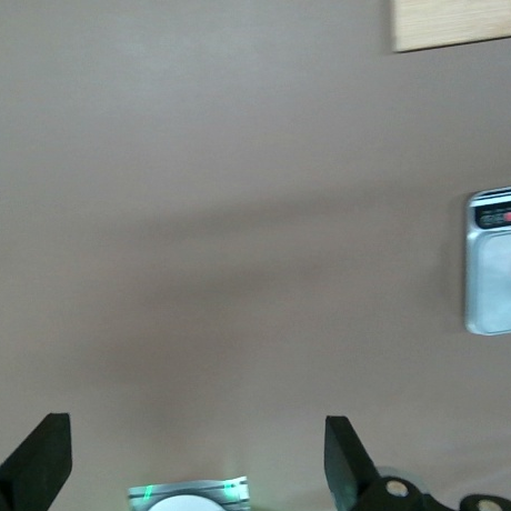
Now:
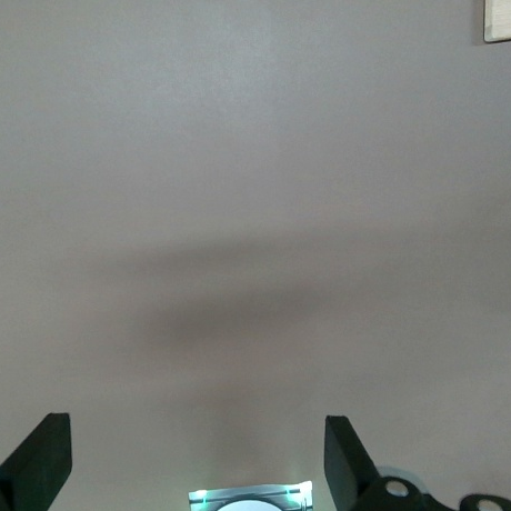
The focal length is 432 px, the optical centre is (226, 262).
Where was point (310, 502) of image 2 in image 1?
[246, 495]
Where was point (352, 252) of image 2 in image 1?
[272, 261]
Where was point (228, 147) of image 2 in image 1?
[141, 161]
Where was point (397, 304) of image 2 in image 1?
[318, 310]
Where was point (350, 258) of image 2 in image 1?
[270, 266]
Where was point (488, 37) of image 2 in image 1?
[396, 47]
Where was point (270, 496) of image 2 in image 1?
[207, 490]
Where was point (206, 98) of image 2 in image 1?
[115, 113]
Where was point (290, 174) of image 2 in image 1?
[205, 187]
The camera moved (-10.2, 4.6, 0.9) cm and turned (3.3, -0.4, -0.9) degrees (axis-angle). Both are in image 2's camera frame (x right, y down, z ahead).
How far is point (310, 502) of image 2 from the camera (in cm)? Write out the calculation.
In image 1: (246, 495)
Lens distortion: small
With the camera's turn undone = (246, 495) rotated by (-3.3, 0.4, 0.9) degrees = (246, 529)
Disparity in x = 246 - 310 = -64 px
Pixels from centre = 246 - 226 = 20 px
Depth = (focal length * move right - pixels from centre * move ahead) / disparity = (432 * (-10.2) - 20 * 0.9) / (-64) = (-4406.4 - 18) / (-64) = -4424.4 / (-64) = 69.1 cm
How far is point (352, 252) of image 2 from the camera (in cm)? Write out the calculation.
In image 1: (272, 261)
Lens distortion: small
With the camera's turn undone = (272, 261) rotated by (-3.3, 0.4, 0.9) degrees = (275, 287)
Disparity in x = 275 - 352 = -77 px
Pixels from centre = 275 - 226 = 49 px
Depth = (focal length * move right - pixels from centre * move ahead) / disparity = (432 * (-10.2) - 49 * 0.9) / (-77) = (-4406.4 - 44.1) / (-77) = -4450.5 / (-77) = 57.8 cm
